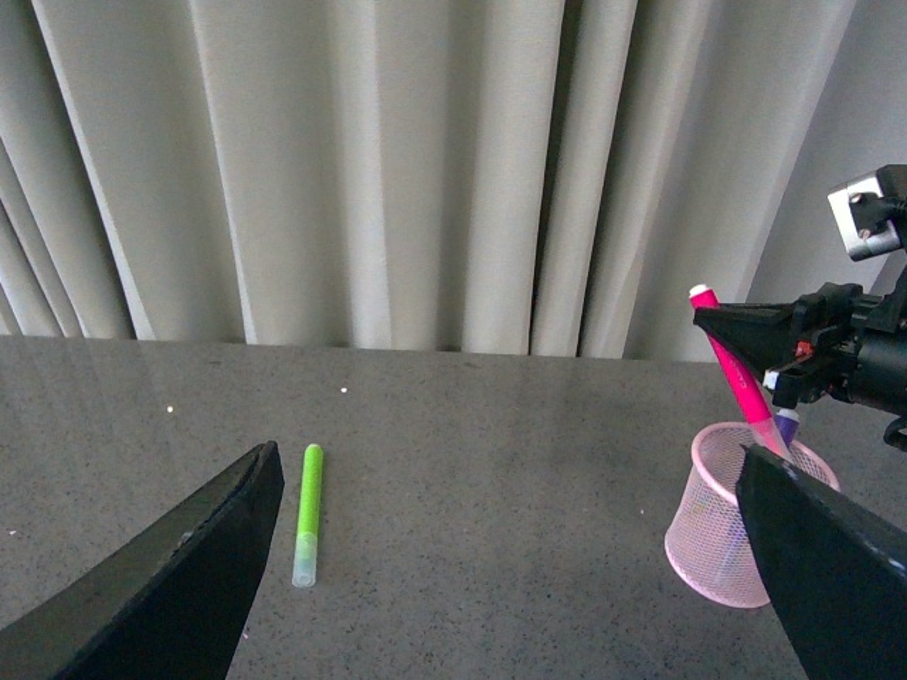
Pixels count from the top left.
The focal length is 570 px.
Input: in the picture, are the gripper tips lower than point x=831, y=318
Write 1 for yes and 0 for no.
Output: 1
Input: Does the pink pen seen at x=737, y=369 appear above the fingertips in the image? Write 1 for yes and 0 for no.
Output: 1
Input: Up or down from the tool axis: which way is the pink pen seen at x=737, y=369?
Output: down
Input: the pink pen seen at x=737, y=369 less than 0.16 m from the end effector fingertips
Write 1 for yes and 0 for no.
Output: 0
